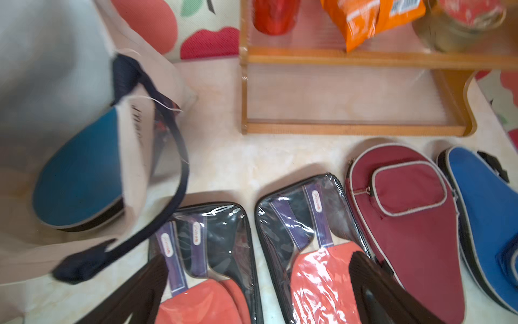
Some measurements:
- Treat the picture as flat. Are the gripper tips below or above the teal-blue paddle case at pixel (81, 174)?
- In the picture, the gripper tips are below the teal-blue paddle case at pixel (81, 174).
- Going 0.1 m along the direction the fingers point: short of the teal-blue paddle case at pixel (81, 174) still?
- yes
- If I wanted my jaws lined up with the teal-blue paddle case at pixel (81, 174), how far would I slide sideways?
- Around 28.4 cm left.
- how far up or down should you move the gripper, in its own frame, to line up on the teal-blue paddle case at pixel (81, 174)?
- Shift 6.6 cm down.
